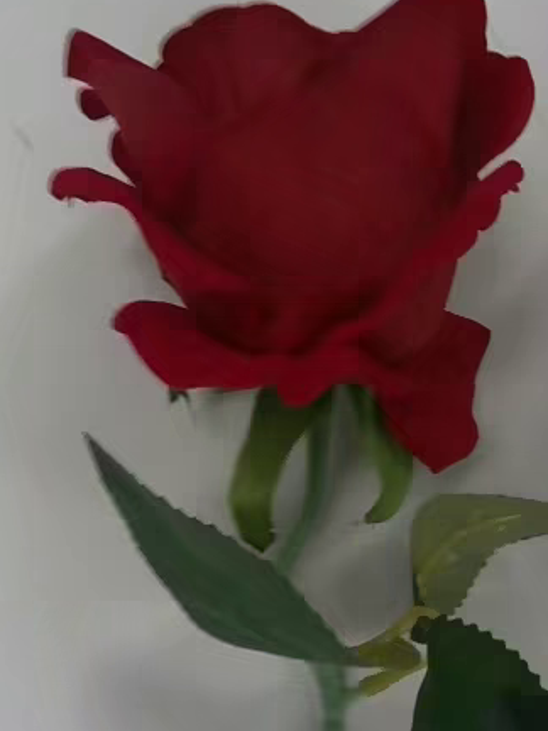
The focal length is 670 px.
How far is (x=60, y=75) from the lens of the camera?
0.159 m

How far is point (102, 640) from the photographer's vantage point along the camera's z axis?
0.155 metres

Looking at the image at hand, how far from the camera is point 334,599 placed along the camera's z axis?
163mm

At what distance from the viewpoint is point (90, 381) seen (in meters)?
0.157

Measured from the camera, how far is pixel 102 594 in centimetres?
15.6

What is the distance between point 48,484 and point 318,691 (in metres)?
0.083

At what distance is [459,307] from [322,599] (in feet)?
0.263

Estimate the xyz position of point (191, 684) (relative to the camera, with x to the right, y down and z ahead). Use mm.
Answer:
(-20, 78, 158)

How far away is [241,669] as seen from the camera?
0.159 m

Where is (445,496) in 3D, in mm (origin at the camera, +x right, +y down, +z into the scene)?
(42, 32, 165)

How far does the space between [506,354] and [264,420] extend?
63 millimetres

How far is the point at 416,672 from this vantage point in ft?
0.535

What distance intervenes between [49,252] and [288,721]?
0.422ft

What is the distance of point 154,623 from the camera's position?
157 mm

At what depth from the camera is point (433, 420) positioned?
15.2cm

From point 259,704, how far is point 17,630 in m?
0.062

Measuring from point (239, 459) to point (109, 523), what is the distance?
0.035m

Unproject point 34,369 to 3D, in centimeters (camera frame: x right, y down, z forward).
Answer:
(-5.8, 0.1, 15.6)
